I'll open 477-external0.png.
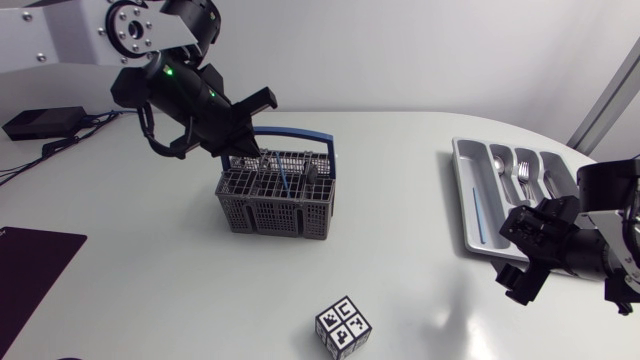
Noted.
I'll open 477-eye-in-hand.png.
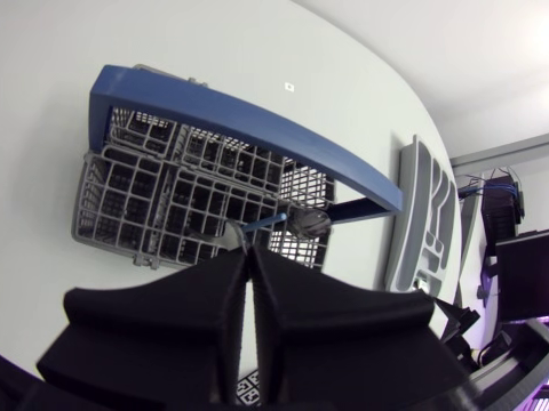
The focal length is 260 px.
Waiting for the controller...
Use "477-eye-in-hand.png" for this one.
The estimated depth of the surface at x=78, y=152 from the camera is 23.1 centimeters.
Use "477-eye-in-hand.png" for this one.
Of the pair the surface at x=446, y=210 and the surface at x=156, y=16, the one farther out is the surface at x=446, y=210.
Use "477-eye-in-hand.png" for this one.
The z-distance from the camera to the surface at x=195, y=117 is 9.5 centimeters.
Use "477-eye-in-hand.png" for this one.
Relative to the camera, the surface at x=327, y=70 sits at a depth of 46.9 centimeters.
